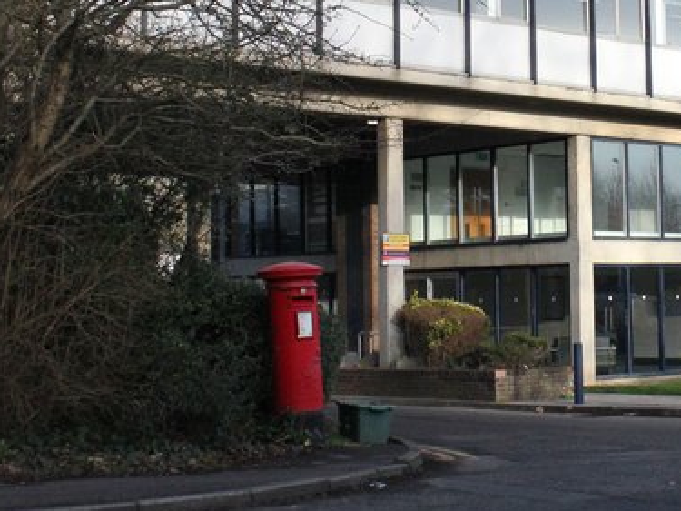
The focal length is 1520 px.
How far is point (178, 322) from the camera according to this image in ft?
50.6

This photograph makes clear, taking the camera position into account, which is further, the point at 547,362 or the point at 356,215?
the point at 356,215

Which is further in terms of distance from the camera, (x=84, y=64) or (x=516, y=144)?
(x=516, y=144)

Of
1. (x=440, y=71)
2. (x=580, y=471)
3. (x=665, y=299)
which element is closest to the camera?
(x=580, y=471)

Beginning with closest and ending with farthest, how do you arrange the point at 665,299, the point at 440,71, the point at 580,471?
1. the point at 580,471
2. the point at 440,71
3. the point at 665,299

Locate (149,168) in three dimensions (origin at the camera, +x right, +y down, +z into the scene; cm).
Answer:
(-191, -89, 1548)

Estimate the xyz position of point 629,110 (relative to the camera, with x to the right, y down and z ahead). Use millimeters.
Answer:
(6086, -3053, 31518)

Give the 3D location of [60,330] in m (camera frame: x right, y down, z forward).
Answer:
(-2.65, 0.69, 14.86)

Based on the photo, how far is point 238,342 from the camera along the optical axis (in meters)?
15.8

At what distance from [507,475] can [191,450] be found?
3.04 metres

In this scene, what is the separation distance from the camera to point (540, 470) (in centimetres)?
1487

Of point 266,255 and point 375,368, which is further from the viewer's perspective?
point 266,255

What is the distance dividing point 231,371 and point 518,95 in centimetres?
1518

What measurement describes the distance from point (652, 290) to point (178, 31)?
20182 millimetres

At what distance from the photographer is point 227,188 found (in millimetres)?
16020

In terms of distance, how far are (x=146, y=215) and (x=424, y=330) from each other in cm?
1431

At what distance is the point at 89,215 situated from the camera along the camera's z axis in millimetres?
15085

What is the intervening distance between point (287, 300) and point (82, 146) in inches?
107

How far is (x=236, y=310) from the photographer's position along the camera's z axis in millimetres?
15924

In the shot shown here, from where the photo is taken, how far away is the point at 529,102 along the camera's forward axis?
3032 centimetres

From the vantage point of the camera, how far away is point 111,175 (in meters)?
15.4

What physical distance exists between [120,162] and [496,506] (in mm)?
5567

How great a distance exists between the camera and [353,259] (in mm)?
35395
